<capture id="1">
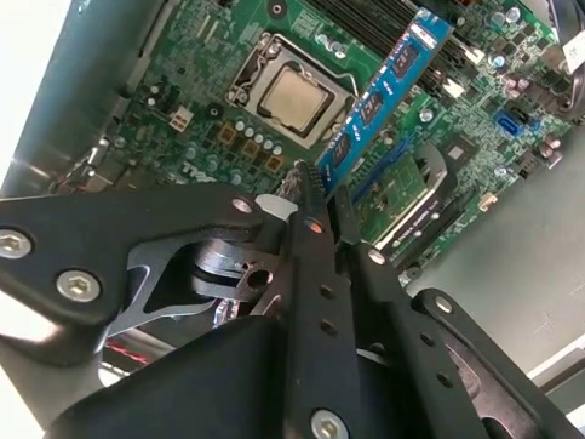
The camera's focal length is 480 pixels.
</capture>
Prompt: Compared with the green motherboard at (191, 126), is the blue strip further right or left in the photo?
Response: right

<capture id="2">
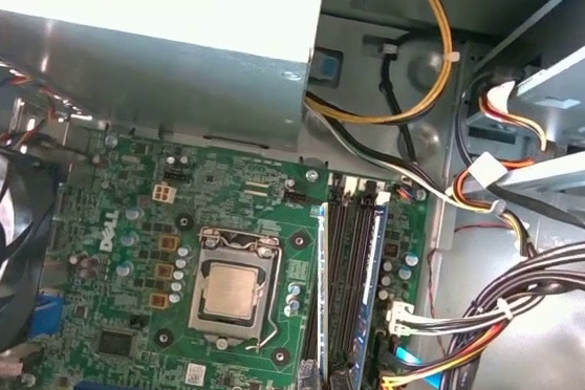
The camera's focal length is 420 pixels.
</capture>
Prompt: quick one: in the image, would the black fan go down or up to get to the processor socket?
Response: down

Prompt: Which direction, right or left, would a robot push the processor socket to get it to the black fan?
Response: left

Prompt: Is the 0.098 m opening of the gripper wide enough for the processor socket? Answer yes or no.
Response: yes

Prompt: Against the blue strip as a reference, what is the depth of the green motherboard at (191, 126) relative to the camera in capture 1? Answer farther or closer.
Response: farther

